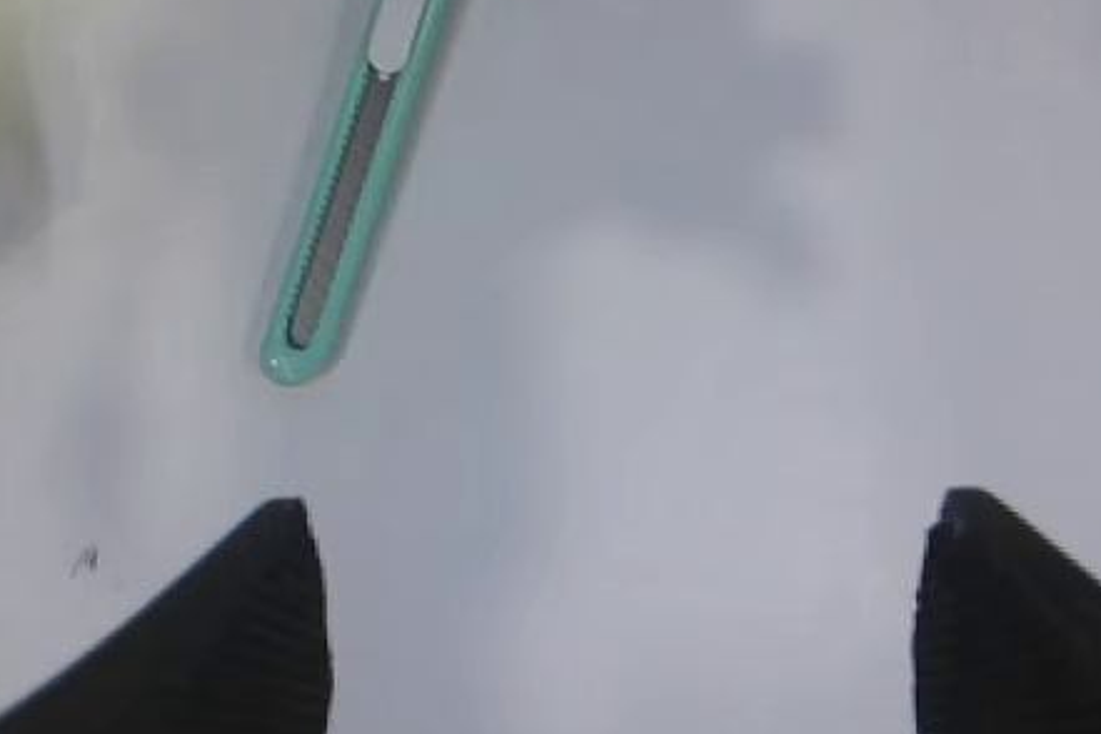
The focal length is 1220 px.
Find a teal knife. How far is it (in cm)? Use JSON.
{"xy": [373, 123], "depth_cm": 28.3}
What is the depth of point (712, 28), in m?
0.288
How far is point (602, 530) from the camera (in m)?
0.294
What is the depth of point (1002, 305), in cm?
28.8
